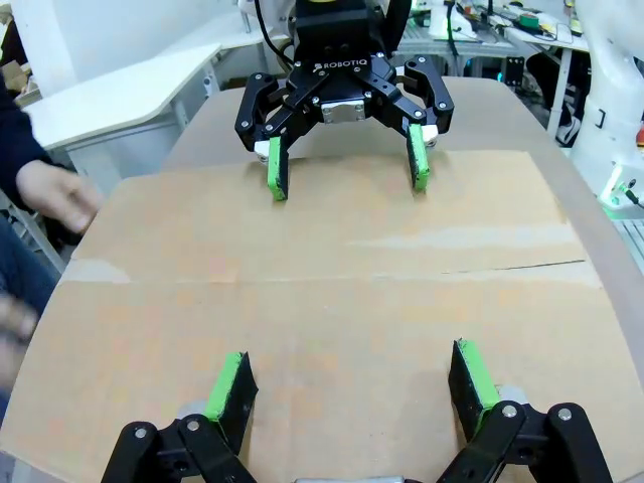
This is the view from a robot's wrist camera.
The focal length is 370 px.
The distance from the camera to the point at (593, 181) is 529 mm.
The depth of the point at (526, 146) is 449 mm.
The depth of the point at (451, 263) is 191 mm.
Out of the point at (611, 313) and the point at (506, 93), the one further from the camera is the point at (506, 93).
The scene depth at the point at (173, 175) is 285 mm.
The straight-line distance between the point at (611, 313) and the point at (593, 181) is 531 mm.
The camera sees the point at (513, 59) at a depth of 1328 mm.
